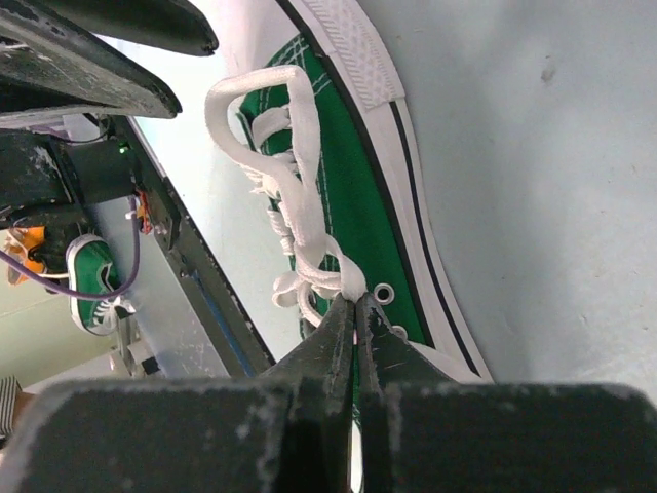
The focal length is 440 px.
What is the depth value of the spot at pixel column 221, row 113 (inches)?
Approximately 6.6 in.

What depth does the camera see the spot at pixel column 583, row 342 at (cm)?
The depth is 15.2 cm.

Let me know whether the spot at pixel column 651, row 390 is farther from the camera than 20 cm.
No

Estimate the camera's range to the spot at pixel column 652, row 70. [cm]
Around 11.1 cm.

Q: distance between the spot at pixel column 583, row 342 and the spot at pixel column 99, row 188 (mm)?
approx 463 mm

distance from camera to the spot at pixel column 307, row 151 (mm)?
It's about 148 mm away.

